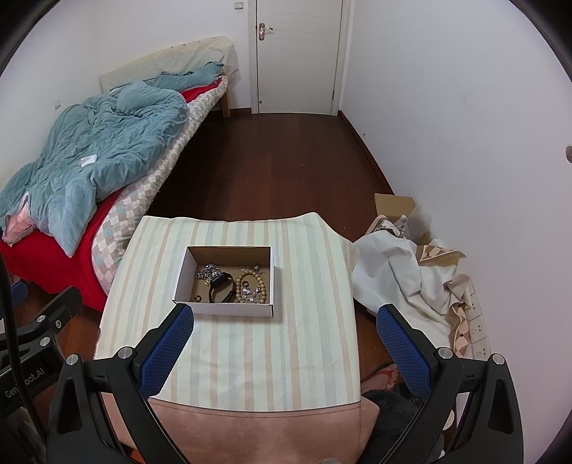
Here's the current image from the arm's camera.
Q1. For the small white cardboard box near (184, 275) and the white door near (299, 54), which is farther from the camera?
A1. the white door

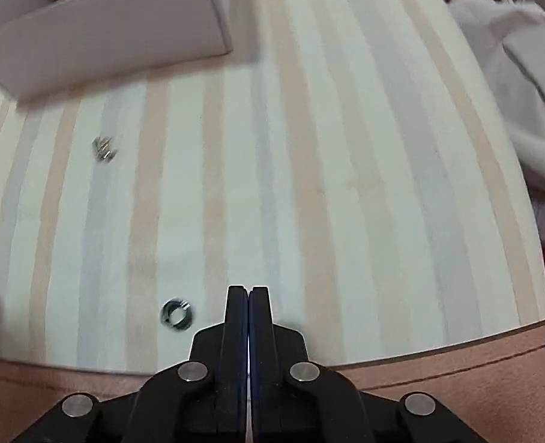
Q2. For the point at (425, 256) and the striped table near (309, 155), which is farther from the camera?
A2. the striped table near (309, 155)

